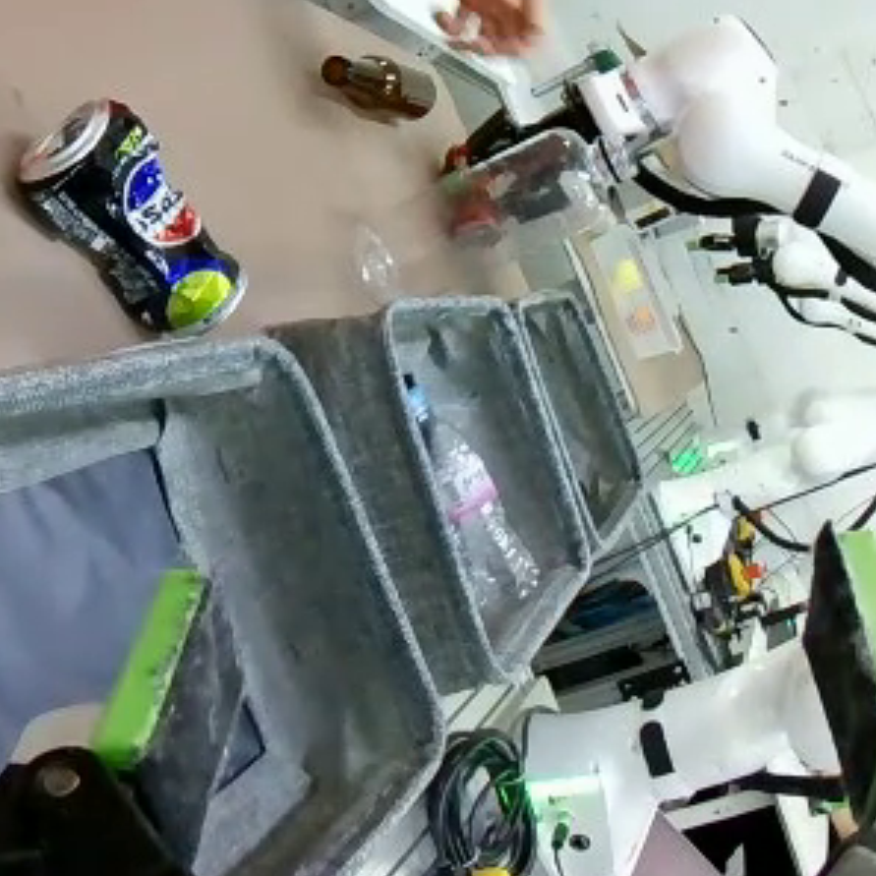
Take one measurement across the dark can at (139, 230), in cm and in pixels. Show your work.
Physical size ≈ 12.8 cm
Edge pixels: (57, 133), (217, 322)
Size in the image = √((217 − 57)² + (322 − 133)²) = 248 px
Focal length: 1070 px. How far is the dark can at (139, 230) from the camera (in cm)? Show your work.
Depth = focal length × physical size / size in the image = 1070 × 12.8 / 248 = 55.2 cm
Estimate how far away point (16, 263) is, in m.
0.494
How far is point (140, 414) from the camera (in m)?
0.500
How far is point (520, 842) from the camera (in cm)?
93.6
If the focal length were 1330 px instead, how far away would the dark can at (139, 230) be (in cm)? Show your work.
Depth = focal length × physical size / size in the image = 1330 × 12.8 / 248 = 68.6 cm
